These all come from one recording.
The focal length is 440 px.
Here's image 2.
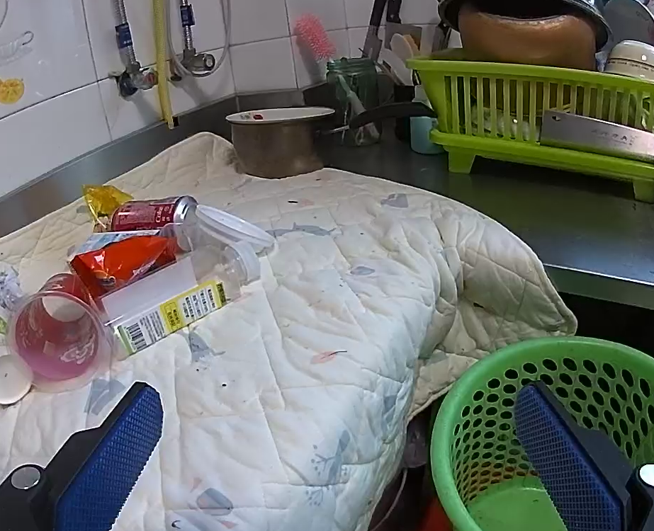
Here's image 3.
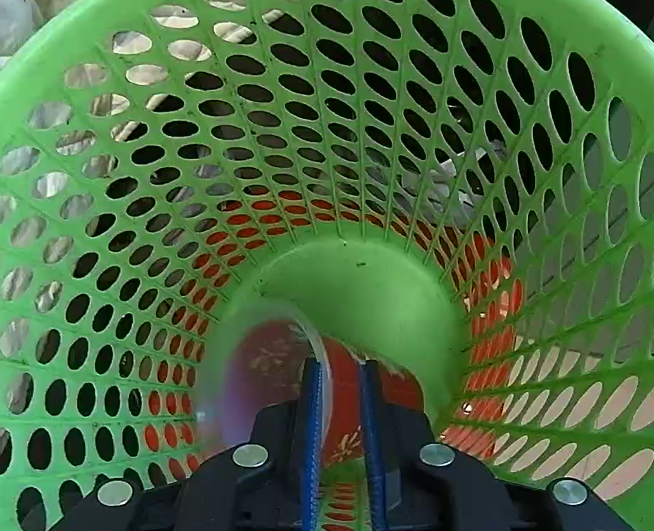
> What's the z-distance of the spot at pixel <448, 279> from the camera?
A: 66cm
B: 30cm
B
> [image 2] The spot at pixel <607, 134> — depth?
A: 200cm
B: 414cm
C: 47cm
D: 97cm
C
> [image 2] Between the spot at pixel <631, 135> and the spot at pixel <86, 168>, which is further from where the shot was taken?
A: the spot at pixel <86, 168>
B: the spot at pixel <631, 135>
A
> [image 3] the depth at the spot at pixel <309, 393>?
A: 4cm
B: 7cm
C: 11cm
C
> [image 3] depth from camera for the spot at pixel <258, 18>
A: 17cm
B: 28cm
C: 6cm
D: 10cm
A
